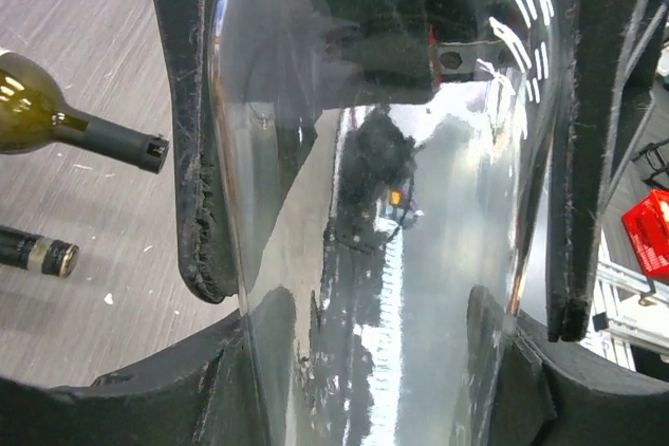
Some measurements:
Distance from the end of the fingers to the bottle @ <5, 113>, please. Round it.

32 cm.

